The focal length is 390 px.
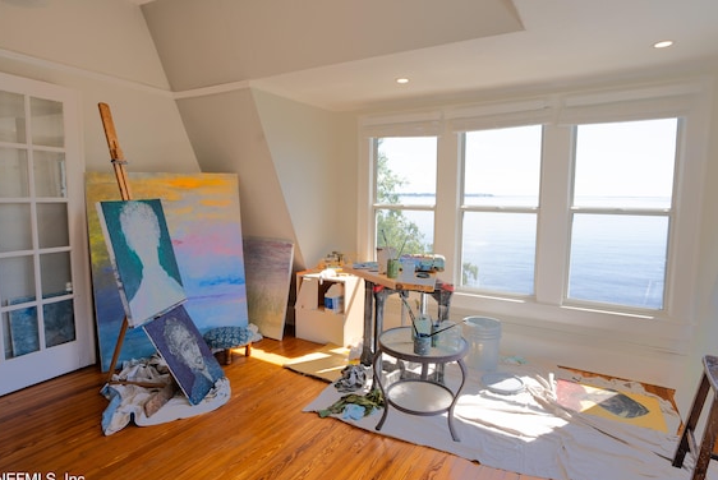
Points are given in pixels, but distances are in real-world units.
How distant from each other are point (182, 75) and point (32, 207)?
61.4 inches

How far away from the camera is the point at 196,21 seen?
2853 mm

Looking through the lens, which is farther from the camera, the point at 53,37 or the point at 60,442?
the point at 53,37

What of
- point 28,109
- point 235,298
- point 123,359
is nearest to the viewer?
point 28,109

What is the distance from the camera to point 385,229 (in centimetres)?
423

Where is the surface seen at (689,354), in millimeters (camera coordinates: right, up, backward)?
(2389, -825, -2895)

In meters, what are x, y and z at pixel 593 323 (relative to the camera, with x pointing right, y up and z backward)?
(1.93, -0.69, -3.28)

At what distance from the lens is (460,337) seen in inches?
102

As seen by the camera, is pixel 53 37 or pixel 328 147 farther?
pixel 328 147

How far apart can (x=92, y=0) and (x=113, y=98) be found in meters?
0.70

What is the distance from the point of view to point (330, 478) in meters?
2.06

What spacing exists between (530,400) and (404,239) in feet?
6.22

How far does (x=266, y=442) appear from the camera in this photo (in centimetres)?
233

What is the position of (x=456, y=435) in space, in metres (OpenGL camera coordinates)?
(0.58, -1.16, -2.35)

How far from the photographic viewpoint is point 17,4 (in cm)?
247

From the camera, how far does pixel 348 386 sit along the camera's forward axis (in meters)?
2.94

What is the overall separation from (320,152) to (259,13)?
5.42ft

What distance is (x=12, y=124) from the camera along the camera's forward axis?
2599 millimetres

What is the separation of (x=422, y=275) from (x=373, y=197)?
5.54 ft

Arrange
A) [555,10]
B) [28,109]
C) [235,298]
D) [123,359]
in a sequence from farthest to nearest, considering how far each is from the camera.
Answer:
[235,298]
[123,359]
[28,109]
[555,10]

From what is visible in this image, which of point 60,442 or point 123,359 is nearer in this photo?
point 60,442

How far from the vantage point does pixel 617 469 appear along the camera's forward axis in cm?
213

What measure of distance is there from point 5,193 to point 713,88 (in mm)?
4961
